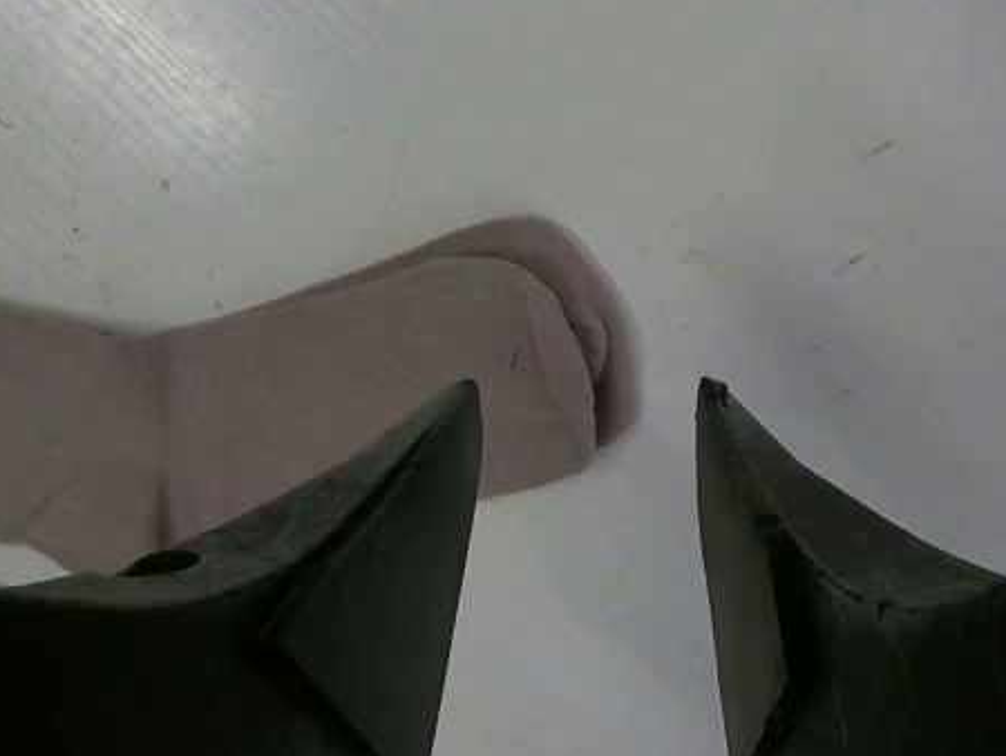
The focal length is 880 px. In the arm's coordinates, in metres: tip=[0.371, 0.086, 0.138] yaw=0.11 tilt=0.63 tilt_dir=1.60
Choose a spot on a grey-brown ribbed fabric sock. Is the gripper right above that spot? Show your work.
Grey-brown ribbed fabric sock: pixel (90, 446)
Where the gripper would land: (582, 255)
Gap right in the image ~ -0.153 m
Gap up in the image ~ -0.056 m
Image right, in the arm's axes = (cos(yaw), sin(yaw)) = (cos(0.11), sin(0.11)) = (0.994, 0.110)
Image up, in the arm's axes = (-sin(yaw), cos(yaw)) = (-0.110, 0.994)
Move = gap right * image right + gap up * image up = -0.153 * (0.994, 0.110) + (-0.056) * (-0.110, 0.994) = (-0.146, -0.072) m
Target = tip + move = (0.371, 0.086) + (-0.146, -0.072) = (0.225, 0.014) m
Length of the move = sqrt((-0.146)**2 + (-0.072)**2) = 0.163 m
Lined up (within 0.02 m)? 0.163 >= 0.02, so no
